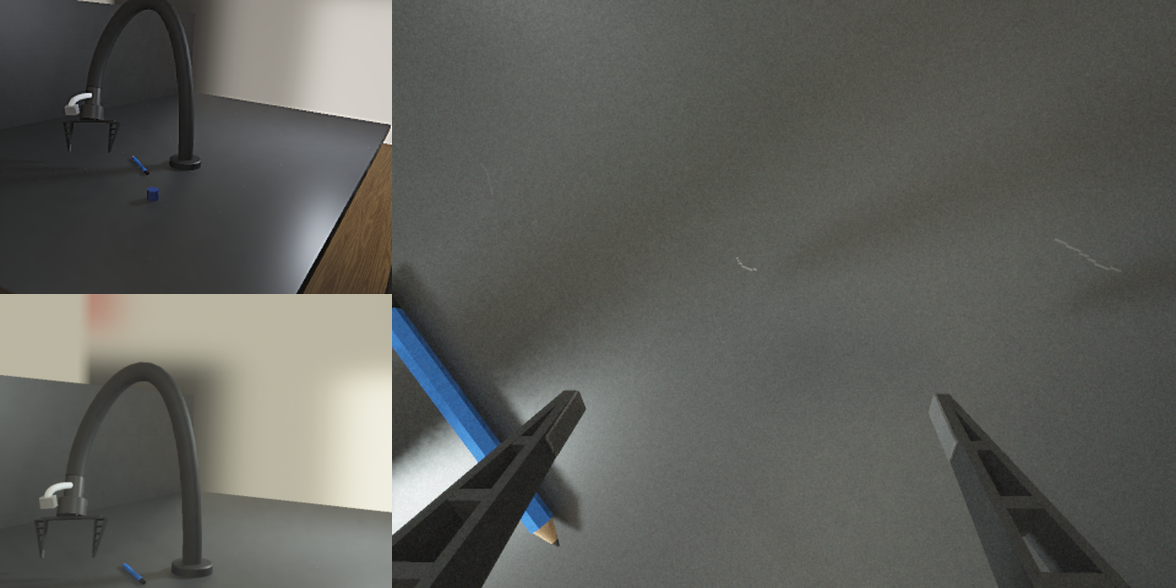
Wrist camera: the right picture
**Question:** How far does the camera sit from the pencil seen at (458, 409), in m? A rough figure will do.
**Answer:** roughly 0.16 metres

**Question:** Could you work out the distance between the spot at (470, 112) and the pencil seen at (458, 409), in m? A rough figure will do.
**Answer:** roughly 0.12 metres

**Question:** Estimate the camera's range to the spot at (470, 112). (in m) A rough figure will do.
**Answer:** roughly 0.15 metres

**Question:** How far away does the spot at (475, 7) sit from the point where this was shot, in m? A rough figure will do.
**Answer:** roughly 0.14 metres

**Question:** distance from camera to the spot at (1058, 79), in m? A rough figure will do.
**Answer:** roughly 0.13 metres

**Question:** The spot at (1087, 376) is how far from the camera, in m? A rough figure will do.
**Answer:** roughly 0.14 metres

**Question:** The spot at (790, 363) from the spot at (475, 7), distance, in m? A rough figure will do.
**Answer:** roughly 0.18 metres

